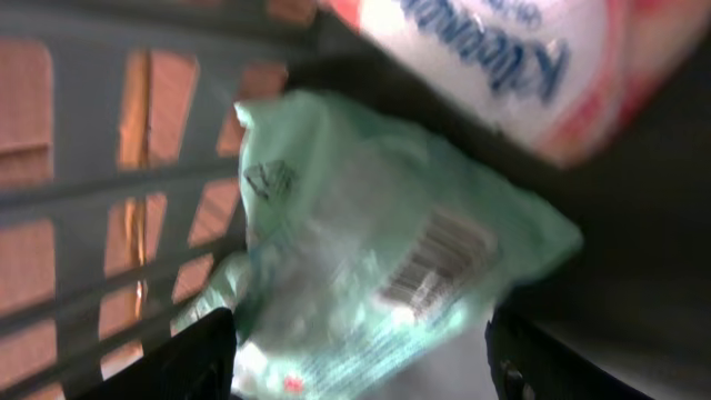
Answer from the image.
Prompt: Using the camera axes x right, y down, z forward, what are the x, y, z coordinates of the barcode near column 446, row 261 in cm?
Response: (1.9, 1.3, 7.6)

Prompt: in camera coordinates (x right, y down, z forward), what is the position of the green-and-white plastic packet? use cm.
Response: (0.8, 0.8, 7.6)

